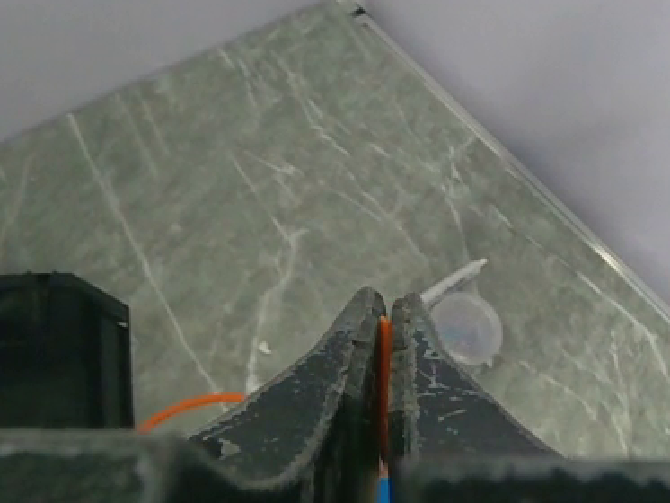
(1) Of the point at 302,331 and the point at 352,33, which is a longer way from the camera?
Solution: That's the point at 352,33.
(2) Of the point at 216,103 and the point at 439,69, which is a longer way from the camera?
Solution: That's the point at 439,69.
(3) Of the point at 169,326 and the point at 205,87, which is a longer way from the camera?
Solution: That's the point at 205,87.
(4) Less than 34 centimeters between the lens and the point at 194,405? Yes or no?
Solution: No.
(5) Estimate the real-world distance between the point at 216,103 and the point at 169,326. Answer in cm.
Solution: That's roughly 22.4 centimeters.
